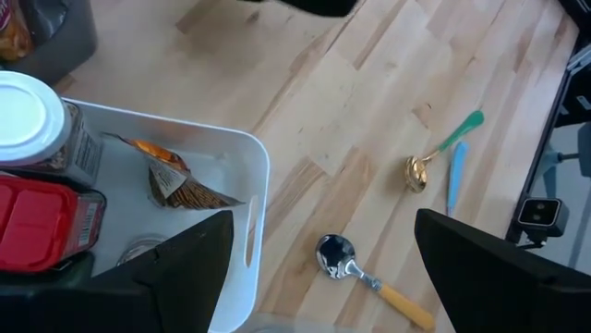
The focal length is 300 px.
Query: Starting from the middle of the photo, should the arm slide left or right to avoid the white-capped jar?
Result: Right
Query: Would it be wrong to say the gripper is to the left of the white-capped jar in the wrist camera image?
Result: Yes
